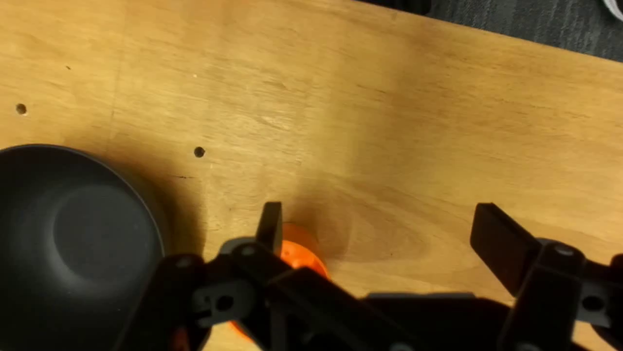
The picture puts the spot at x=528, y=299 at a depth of 3.4 inches.
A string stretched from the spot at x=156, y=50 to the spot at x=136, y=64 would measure 0.8 inches.
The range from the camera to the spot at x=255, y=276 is 4.0 inches.
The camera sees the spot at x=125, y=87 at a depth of 12.2 inches.
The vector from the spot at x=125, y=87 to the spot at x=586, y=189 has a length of 16.1 inches.
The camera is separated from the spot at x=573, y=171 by 12.1 inches.
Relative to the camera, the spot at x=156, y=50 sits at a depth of 12.1 inches.
